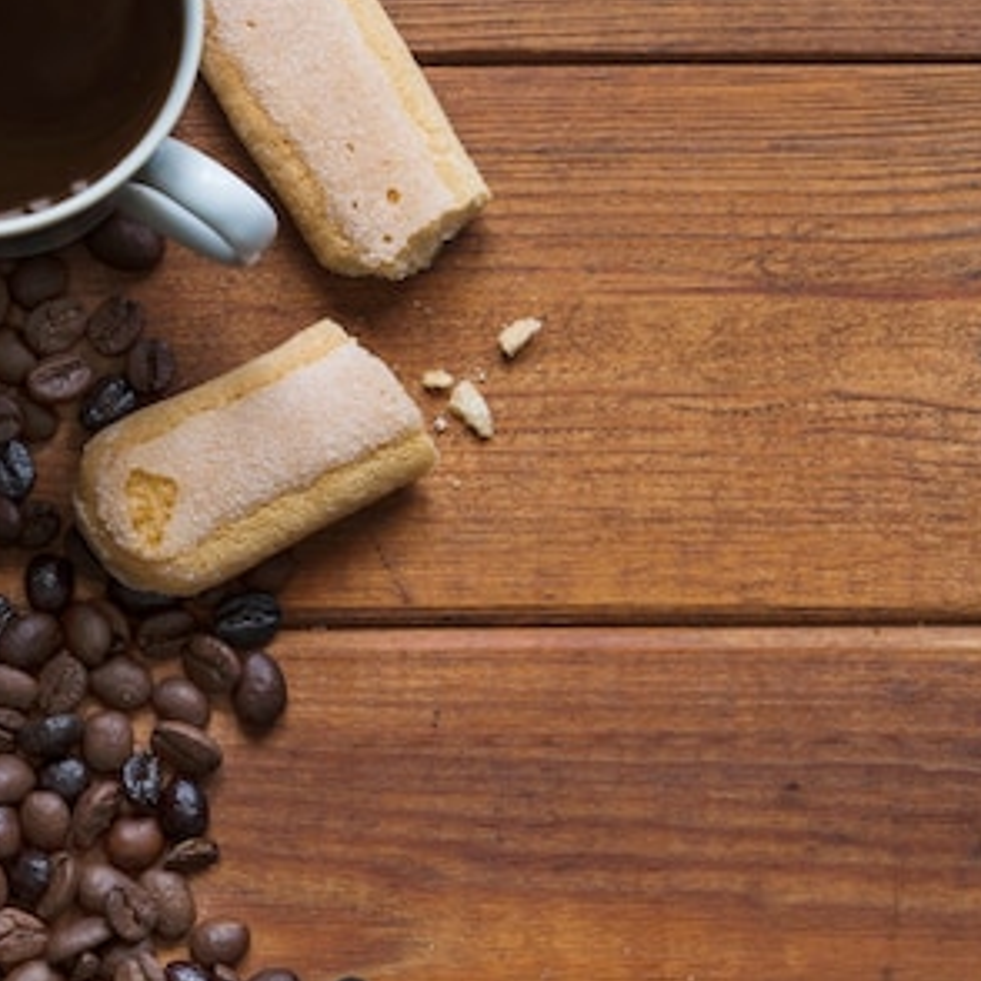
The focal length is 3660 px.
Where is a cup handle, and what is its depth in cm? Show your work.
Location: (198, 205)
Opposite edges: (138, 171), (271, 241)
Size in the image = √((271 - 138)² + (241 - 171)²) = 150 px
Real size ≈ 2.2 cm
Depth = focal length · real size / size in the image = 3660 · 2.2 / 150 = 53.7 cm
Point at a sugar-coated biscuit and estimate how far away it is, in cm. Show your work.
Location: (248, 462)
Opposite edges: (85, 535), (408, 395)
Size in the image = √((408 - 85)² + (535 - 395)²) = 352 px
Real size ≈ 5.3 cm
Depth = focal length · real size / size in the image = 3660 · 5.3 / 352 = 55.1 cm
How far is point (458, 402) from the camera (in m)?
0.568
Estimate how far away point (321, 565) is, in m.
0.568
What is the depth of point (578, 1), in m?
0.572
